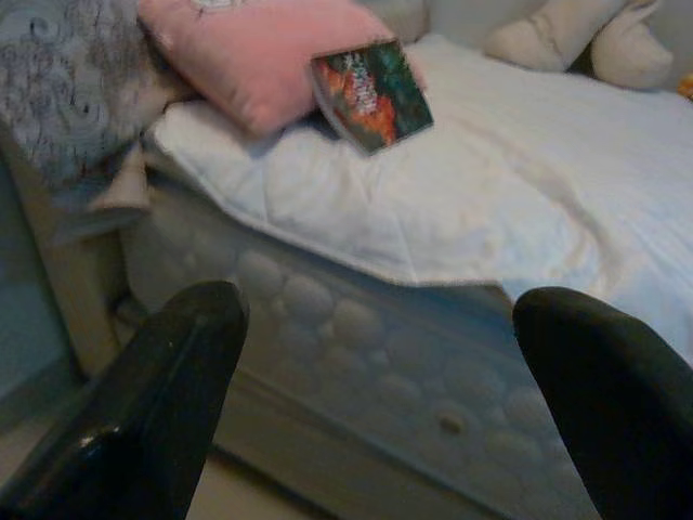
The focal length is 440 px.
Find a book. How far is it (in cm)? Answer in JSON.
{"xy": [370, 94], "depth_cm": 59.9}
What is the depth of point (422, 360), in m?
0.486
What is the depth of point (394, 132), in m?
0.610
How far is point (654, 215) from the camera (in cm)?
54.2
